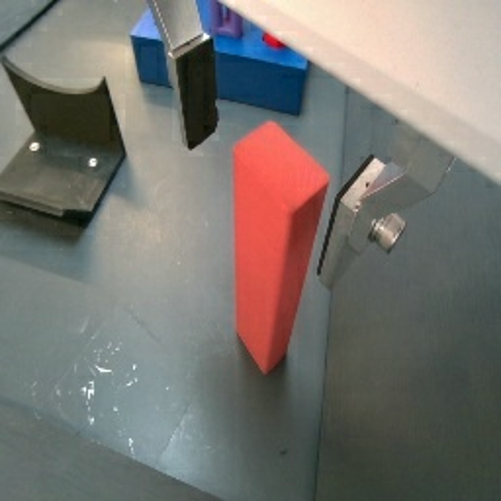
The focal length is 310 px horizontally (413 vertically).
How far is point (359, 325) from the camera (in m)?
0.235
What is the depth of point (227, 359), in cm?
25.3
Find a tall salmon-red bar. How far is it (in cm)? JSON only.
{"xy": [280, 190], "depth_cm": 13.0}
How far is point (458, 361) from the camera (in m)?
0.171
